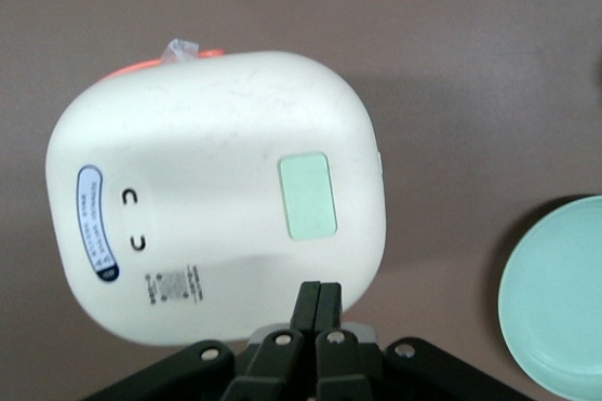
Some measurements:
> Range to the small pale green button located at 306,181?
Roughly 21.5 cm.
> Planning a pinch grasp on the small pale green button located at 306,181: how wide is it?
Best guess: 2.5 cm.
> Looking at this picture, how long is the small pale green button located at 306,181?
I'd guess 4.4 cm.
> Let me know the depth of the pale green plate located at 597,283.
Maybe 39.3 cm.
